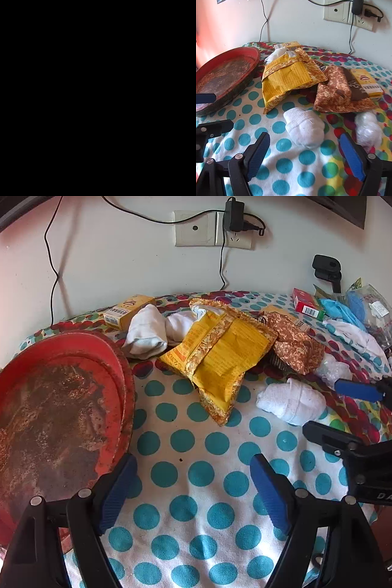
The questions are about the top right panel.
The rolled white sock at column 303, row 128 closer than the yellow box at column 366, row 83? Yes
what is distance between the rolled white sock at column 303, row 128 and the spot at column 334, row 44 354 millimetres
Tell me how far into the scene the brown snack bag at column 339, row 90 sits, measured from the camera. 151 millimetres
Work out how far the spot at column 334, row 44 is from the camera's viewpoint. 361 millimetres
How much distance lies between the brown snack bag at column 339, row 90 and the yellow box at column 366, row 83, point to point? 104 millimetres
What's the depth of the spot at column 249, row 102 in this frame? 227 millimetres
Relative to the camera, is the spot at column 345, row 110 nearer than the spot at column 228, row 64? Yes
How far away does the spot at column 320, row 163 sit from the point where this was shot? 135 millimetres
